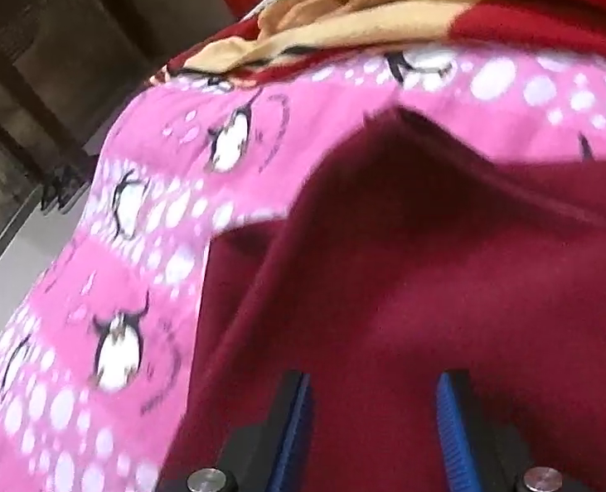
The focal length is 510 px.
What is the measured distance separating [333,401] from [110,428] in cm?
13.9

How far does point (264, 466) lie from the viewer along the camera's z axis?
0.085 metres

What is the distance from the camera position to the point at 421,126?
0.152 meters

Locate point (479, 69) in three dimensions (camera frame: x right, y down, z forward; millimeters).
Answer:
(74, -77, 201)

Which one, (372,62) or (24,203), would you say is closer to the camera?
(372,62)

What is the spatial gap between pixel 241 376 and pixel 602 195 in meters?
0.126

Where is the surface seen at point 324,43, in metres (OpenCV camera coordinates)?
(0.009, -0.106, 0.252)

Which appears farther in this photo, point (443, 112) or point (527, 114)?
point (443, 112)

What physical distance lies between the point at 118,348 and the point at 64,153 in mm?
1249

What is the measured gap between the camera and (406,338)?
152 mm

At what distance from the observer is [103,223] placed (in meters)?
0.377

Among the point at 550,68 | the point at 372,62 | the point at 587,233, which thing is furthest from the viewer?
the point at 372,62

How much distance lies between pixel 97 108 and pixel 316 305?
2.261m

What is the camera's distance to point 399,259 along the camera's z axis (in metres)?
0.162

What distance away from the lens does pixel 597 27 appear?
0.170 m

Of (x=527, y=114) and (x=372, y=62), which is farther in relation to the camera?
(x=372, y=62)

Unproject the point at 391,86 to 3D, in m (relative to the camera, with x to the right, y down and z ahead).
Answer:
(0.040, -0.074, 0.225)

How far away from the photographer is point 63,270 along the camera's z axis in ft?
1.204

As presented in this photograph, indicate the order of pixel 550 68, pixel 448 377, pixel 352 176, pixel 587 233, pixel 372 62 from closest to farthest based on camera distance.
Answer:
1. pixel 448 377
2. pixel 587 233
3. pixel 352 176
4. pixel 550 68
5. pixel 372 62

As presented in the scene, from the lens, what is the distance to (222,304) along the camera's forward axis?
0.594 ft

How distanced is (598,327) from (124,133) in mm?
349

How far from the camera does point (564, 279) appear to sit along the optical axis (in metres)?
0.127

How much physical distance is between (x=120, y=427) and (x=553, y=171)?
0.730 ft
